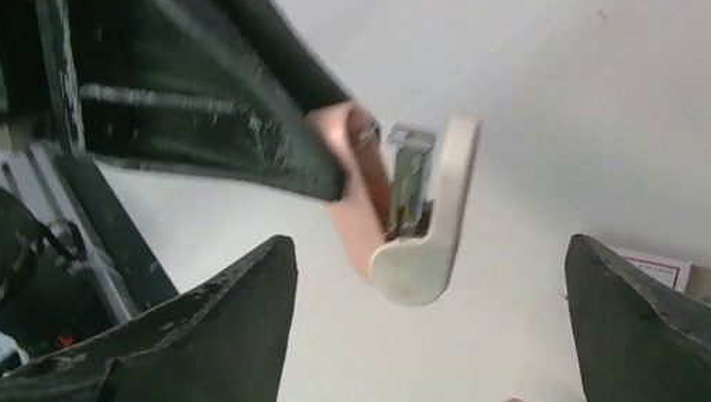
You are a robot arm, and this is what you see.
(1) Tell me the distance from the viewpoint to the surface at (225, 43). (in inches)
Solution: 7 inches
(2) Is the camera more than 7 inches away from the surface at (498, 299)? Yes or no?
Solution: yes
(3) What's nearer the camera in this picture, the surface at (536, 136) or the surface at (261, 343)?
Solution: the surface at (261, 343)
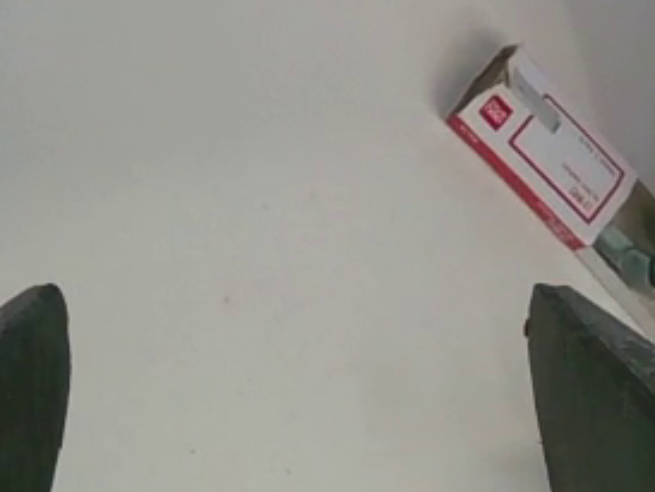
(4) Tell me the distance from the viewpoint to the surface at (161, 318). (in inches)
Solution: 12 inches
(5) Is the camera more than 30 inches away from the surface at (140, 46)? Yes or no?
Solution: no
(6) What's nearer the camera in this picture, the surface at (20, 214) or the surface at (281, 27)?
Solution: the surface at (20, 214)
